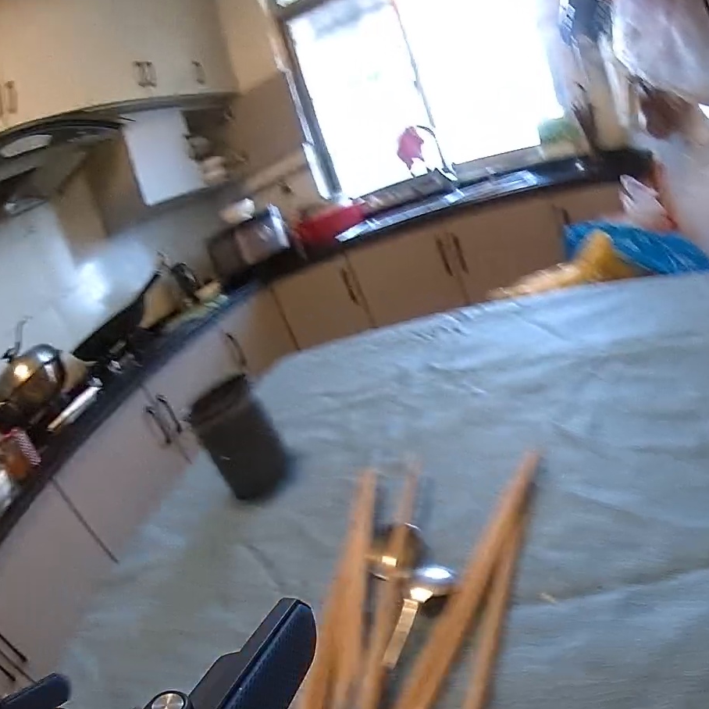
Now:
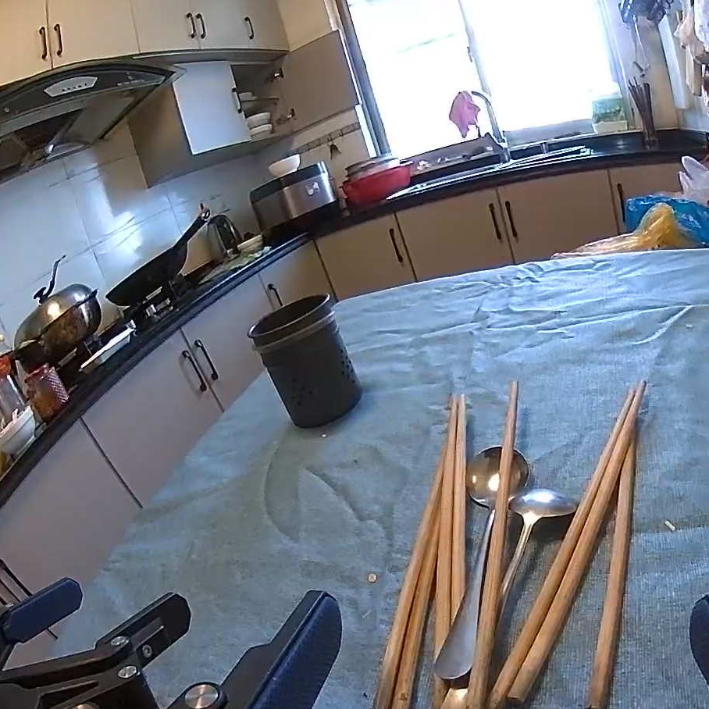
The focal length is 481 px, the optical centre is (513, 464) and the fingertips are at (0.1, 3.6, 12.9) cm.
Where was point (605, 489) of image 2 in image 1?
[486, 564]
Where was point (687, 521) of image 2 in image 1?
[564, 591]
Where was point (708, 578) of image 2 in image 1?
[575, 651]
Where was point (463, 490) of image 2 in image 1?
[365, 567]
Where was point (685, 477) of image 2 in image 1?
[569, 545]
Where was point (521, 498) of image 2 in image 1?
[413, 574]
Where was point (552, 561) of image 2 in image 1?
[433, 636]
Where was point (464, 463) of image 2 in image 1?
[368, 539]
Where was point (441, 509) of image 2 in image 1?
[346, 585]
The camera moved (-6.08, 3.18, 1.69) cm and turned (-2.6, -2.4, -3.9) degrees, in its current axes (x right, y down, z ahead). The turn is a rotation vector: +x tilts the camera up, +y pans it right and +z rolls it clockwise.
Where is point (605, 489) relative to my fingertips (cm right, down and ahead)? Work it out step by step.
In image 1: (486, 564)
Lens distortion: small
With the camera's turn undone = (486, 564) rotated by (2.6, 2.4, 3.9) degrees = (500, 540)
Shift in x = 500 - 605 = -105 px
Pixels from centre = 500 - 513 = -13 px
Depth = (focal length × move right - pixels from centre × move ahead) / shift = (481 × (-6.08) - (-13) × 1.69) / (-105) = (-2924.48 - (-21.97)) / (-105) = -2902.51 / (-105) = 27.6 cm
Right of the camera = (x - centre x) × depth / focal length = (605 - 513) × 27.6 / 481 = 5.3 cm
Down from the camera = (y - centre y) × depth / focal length = (489 - 464) × 27.6 / 481 = 1.4 cm
Offset = (right, down, depth) - fingertips = (5.3, 1.4, 27.6) - (0.1, 3.6, 12.9) = (5.2, -2.2, 14.7) cm
Would the fingertips close on that exact spot? no
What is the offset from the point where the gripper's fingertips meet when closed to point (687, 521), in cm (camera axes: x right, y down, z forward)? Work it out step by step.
In image 1: (564, 591)
Lens distortion: too large to triangulate
Depth by eye ≈ 25.0 cm
Right of the camera ≈ 9.5 cm
Down from the camera ≈ 3.1 cm
Offset = (right, down, depth) - fingertips = (9.5, 3.1, 25.0) - (0.1, 3.6, 12.9) = (9.4, -0.5, 12.1) cm
Would the fingertips close on that exact spot? no
